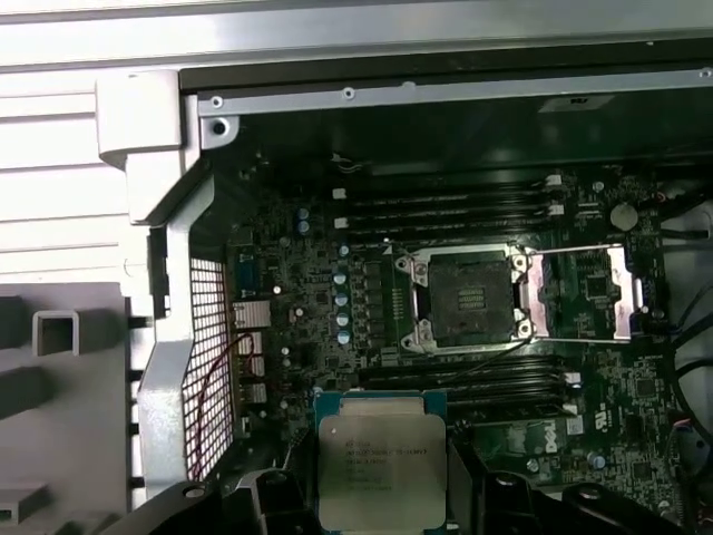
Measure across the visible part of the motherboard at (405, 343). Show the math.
Actual span ≈ 30.0 cm
Opposite edges: (239, 347), (666, 338)
Apparent span = √((666 - 239)² + (347 - 338)²) = 427 px
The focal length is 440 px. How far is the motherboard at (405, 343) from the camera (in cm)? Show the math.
Depth = focal length × actual span / apparent span = 440 × 30.0 / 427 = 30.9 cm
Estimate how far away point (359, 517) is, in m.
0.146
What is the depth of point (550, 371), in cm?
30.9
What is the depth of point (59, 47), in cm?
33.5
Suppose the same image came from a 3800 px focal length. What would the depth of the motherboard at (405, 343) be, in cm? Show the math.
Depth = focal length × actual span / apparent span = 3800 × 30.0 / 427 = 267.0 cm
